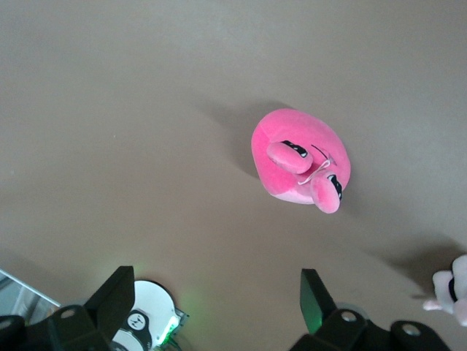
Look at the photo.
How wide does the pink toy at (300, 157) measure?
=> 170 mm
